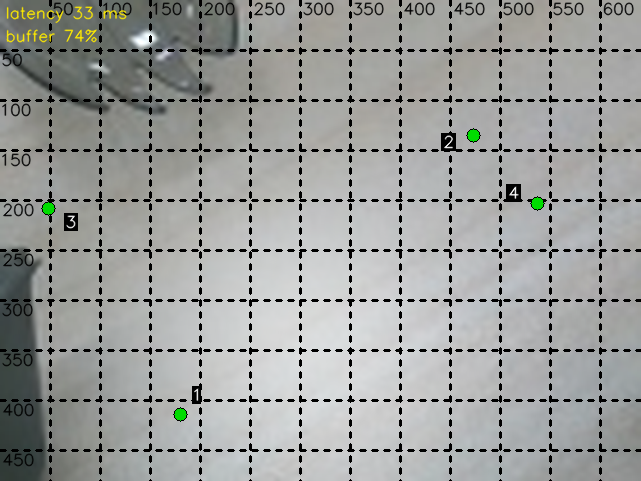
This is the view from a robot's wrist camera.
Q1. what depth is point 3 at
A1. 12 cm

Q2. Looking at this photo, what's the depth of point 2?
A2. 13 cm

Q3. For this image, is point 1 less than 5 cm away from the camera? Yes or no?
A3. no

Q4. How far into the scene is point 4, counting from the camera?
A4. 13 cm

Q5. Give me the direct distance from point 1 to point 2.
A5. 5 cm

